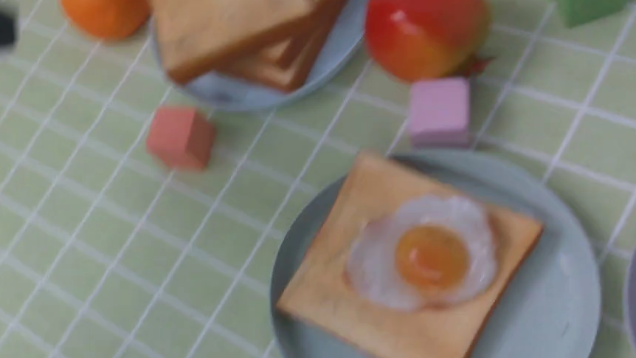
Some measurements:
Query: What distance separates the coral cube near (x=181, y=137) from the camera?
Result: 19.0 in
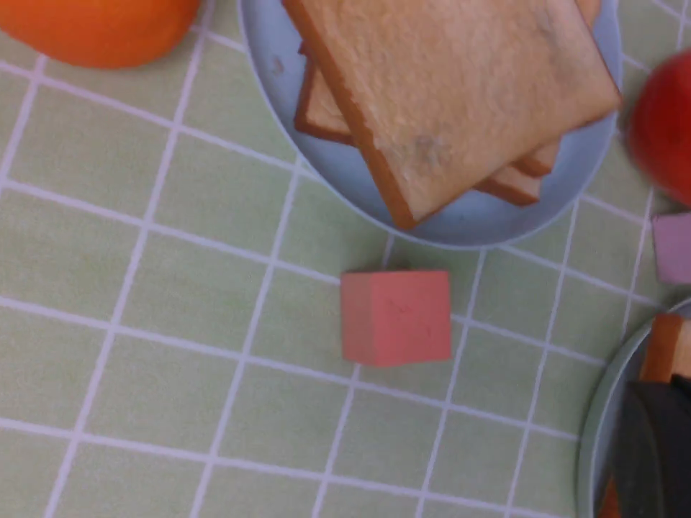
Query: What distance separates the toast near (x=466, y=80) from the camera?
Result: 9.6 in
